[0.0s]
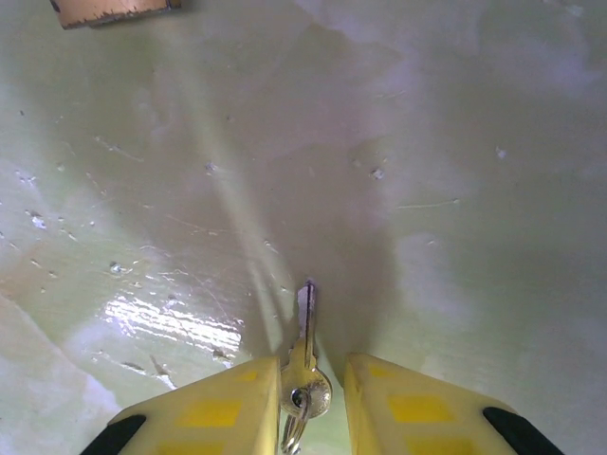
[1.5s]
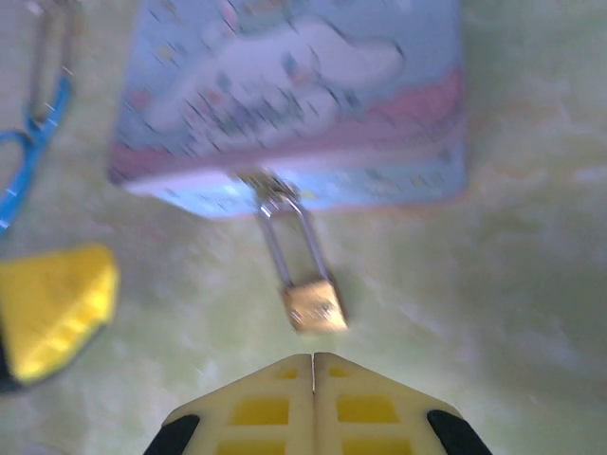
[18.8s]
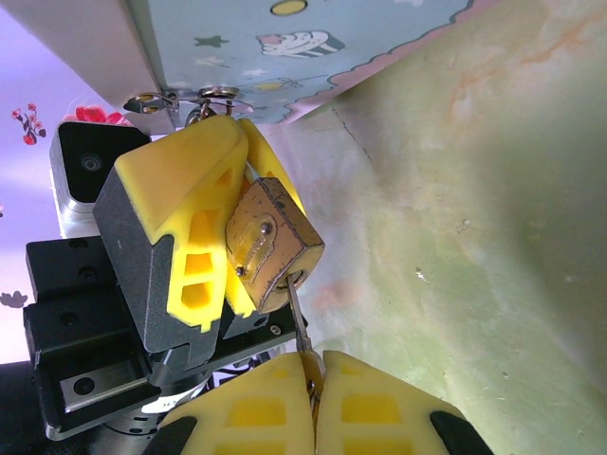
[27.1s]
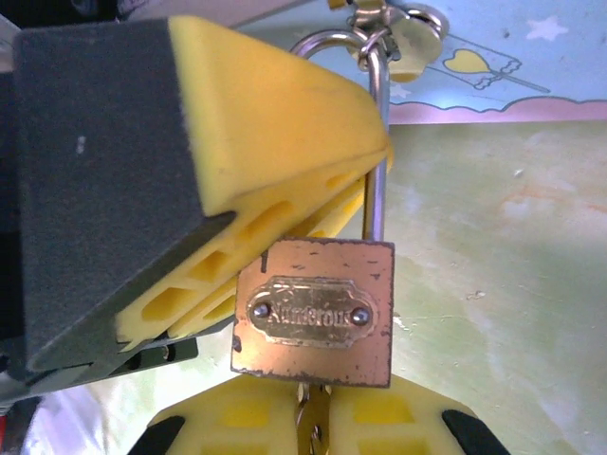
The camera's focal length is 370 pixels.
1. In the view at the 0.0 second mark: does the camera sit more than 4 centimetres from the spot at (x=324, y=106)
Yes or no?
yes
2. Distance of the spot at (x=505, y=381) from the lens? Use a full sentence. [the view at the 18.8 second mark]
The spot at (x=505, y=381) has a depth from the camera of 8.0 centimetres.
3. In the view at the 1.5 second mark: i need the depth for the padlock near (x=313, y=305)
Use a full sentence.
The padlock near (x=313, y=305) is at a depth of 18.7 centimetres.
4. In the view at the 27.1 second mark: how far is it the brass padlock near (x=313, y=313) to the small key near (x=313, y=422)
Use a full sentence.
In the real scene, the brass padlock near (x=313, y=313) and the small key near (x=313, y=422) are separated by 3.0 centimetres, point to point.
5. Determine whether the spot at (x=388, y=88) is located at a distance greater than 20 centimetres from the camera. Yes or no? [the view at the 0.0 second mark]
no
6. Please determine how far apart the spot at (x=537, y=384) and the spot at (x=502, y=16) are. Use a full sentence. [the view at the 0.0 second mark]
The spot at (x=502, y=16) lies at a distance from the spot at (x=537, y=384) of about 8.7 centimetres.
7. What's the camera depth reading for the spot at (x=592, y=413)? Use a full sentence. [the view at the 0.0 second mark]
The depth of the spot at (x=592, y=413) is 8.6 centimetres.
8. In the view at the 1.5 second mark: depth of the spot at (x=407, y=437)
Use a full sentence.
The distance from the camera to the spot at (x=407, y=437) is 5.8 centimetres.
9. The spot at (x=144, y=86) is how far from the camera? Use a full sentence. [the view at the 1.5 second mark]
Along the camera's viewing axis, the spot at (x=144, y=86) is 19.7 centimetres out.
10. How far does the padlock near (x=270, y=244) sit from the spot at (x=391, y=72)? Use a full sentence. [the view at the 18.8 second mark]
A straight line from the spot at (x=391, y=72) to the padlock near (x=270, y=244) would be 6.0 centimetres long.
